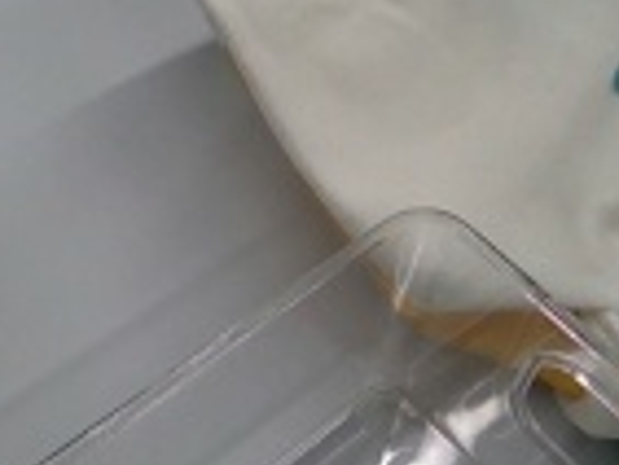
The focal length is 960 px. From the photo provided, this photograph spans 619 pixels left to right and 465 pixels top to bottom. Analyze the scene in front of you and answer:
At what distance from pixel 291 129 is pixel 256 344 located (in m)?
0.063

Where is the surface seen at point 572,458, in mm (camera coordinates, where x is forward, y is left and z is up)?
(243, -65, -56)

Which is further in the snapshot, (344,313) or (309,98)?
(344,313)

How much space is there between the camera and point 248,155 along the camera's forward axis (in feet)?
0.976

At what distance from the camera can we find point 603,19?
0.257 metres

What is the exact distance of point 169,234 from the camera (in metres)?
0.278

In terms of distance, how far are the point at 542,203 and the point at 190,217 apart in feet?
0.350

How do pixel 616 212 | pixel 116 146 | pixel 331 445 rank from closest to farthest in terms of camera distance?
pixel 616 212 < pixel 331 445 < pixel 116 146

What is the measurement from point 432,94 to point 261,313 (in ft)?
0.247

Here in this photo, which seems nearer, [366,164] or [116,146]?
[366,164]

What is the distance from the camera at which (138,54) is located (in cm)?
32.2

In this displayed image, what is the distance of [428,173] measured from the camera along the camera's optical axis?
22.9 cm

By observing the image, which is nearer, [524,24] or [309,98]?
[309,98]

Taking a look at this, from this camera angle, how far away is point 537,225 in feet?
0.712

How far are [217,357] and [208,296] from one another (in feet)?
0.066

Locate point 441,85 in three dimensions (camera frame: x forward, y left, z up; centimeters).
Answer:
(24.1, -3.2, 3.6)

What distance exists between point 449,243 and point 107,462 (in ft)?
0.344

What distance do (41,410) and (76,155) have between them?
0.087m

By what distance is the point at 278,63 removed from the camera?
0.765 ft

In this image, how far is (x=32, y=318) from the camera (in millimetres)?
259

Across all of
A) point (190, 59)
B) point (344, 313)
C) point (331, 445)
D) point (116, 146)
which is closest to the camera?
point (331, 445)

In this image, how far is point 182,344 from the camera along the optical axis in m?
0.257

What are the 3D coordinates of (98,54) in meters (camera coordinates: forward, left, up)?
(0.321, 0.072, 0.061)
